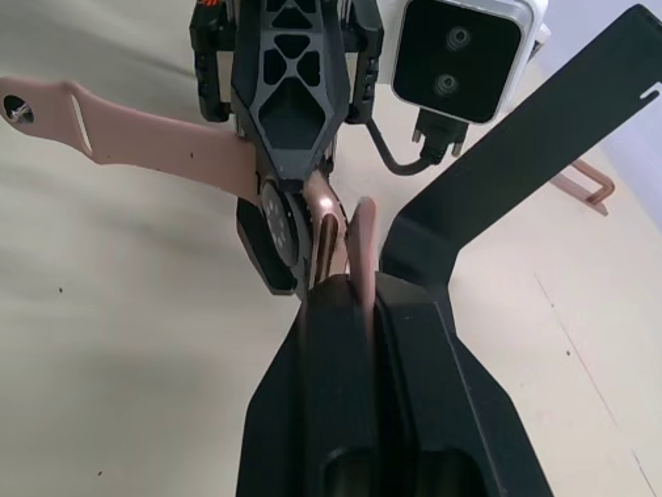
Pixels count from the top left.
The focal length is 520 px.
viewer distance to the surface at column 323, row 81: 5 inches
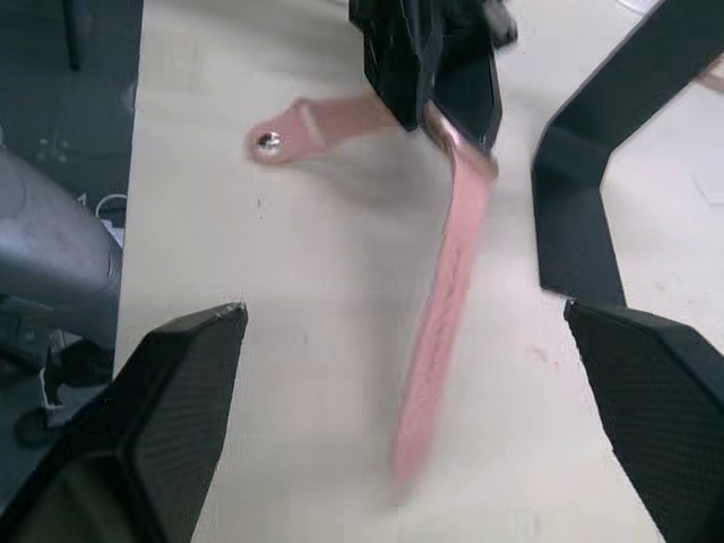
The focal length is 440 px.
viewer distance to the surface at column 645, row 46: 9 inches
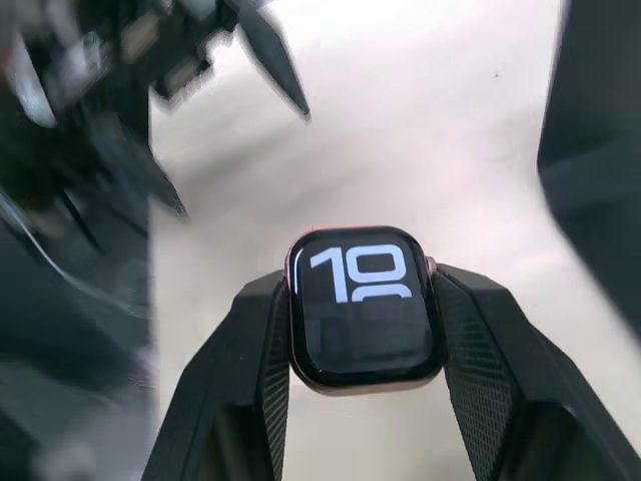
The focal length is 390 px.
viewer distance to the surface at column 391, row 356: 3 inches
